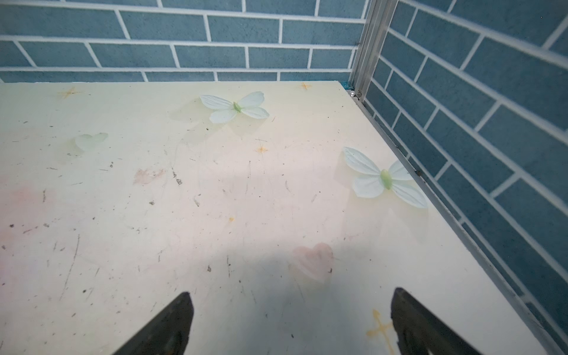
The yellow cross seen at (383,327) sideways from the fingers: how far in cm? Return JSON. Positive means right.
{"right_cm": 7.3}
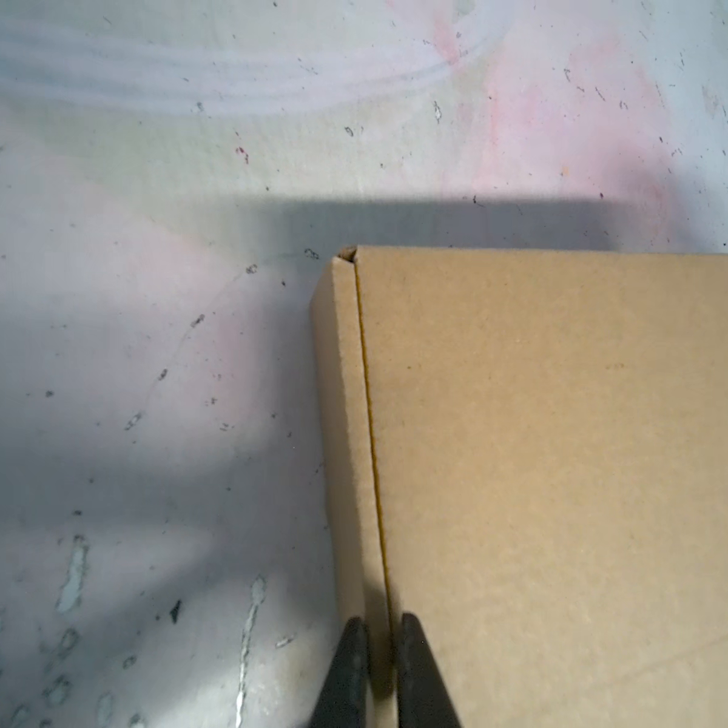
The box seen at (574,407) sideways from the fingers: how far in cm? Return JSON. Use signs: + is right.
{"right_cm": 6.2}
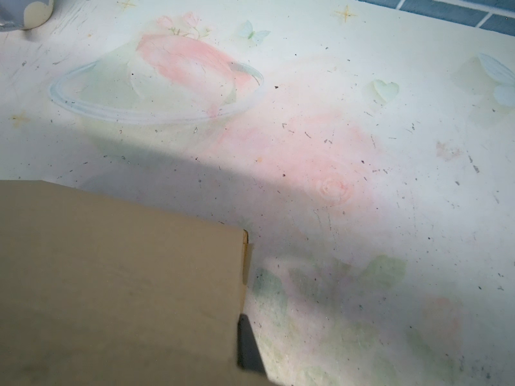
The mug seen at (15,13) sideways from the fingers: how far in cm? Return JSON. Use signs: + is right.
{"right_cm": -27.6}
